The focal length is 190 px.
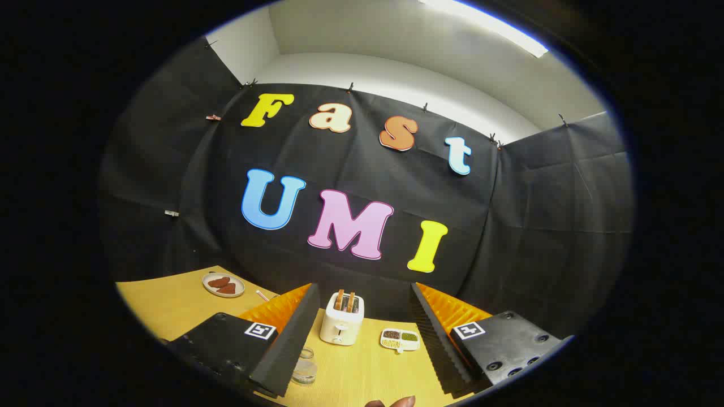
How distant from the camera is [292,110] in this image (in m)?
0.881

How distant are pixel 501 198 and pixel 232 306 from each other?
4.944 feet

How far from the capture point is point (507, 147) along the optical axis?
97.5 centimetres

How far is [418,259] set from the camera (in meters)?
0.858

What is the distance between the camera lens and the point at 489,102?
1.216 metres

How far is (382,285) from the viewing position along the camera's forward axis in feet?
2.691

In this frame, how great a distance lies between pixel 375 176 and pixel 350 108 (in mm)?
508

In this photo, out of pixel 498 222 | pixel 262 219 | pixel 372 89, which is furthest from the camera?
pixel 372 89

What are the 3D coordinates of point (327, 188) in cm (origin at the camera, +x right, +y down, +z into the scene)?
(-18.7, -11.9, 84.6)

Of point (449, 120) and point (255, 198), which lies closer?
point (255, 198)

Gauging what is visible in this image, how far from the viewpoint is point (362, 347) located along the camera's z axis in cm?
47.2

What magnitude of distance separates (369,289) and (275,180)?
0.754 meters

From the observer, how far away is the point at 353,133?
35.36 inches

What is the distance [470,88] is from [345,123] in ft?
4.762

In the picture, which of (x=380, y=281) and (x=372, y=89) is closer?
(x=380, y=281)

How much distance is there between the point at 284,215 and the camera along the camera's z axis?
2.640 feet

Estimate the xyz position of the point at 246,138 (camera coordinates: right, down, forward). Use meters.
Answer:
(-0.705, -0.483, 0.826)

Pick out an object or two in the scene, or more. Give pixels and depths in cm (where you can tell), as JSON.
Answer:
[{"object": "toaster", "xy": [341, 322], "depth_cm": 43.9}, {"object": "table", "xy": [169, 308]}, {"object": "cup", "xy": [305, 366]}]
